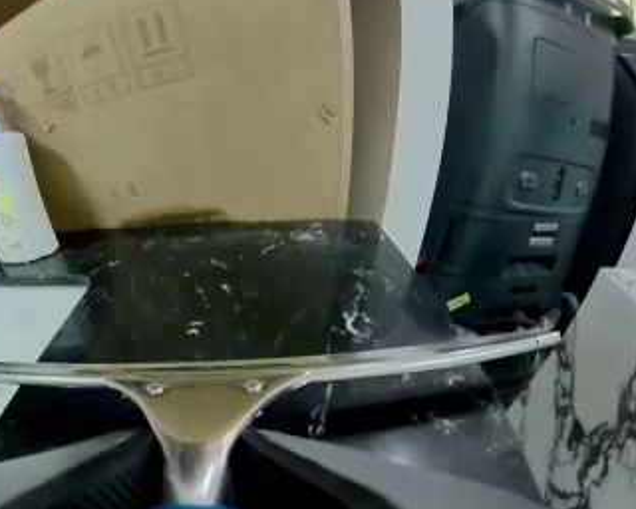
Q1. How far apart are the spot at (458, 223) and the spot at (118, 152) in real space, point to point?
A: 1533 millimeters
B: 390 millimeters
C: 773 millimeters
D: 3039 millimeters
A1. C: 773 millimeters

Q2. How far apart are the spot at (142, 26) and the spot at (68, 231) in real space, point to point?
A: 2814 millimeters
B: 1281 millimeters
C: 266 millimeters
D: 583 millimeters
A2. C: 266 millimeters

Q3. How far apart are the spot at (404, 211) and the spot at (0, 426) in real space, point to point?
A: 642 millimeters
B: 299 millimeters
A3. A: 642 millimeters

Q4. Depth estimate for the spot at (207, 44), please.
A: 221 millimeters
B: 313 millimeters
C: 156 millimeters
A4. A: 221 millimeters

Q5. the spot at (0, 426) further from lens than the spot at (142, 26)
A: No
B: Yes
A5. A: No

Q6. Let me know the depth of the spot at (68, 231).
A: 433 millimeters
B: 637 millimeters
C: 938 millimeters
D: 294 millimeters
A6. D: 294 millimeters

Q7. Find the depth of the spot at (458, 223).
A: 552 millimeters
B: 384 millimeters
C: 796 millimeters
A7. C: 796 millimeters

